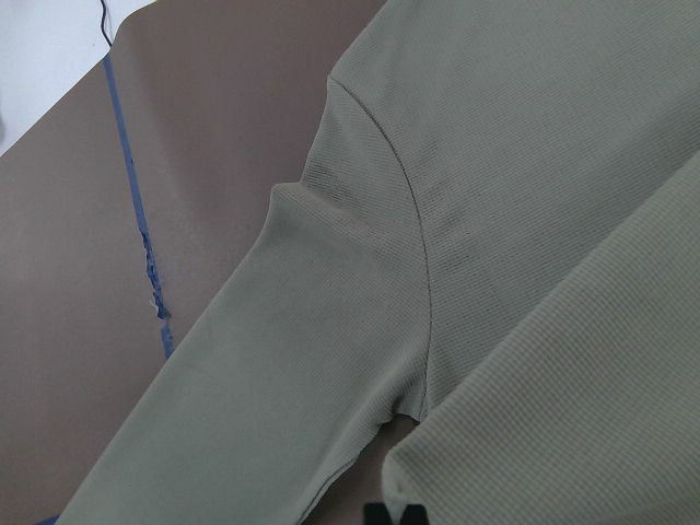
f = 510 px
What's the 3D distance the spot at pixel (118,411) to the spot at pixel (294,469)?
Looks like 18.4 cm.
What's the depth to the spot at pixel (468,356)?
That's 28.4 cm.
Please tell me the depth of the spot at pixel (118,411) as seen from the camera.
Roughly 42.7 cm.
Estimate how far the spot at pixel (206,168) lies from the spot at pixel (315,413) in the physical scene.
About 21.4 cm apart.
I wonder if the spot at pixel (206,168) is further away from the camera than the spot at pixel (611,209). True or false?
True.
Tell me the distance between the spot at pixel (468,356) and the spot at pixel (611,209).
They're about 10.7 cm apart.
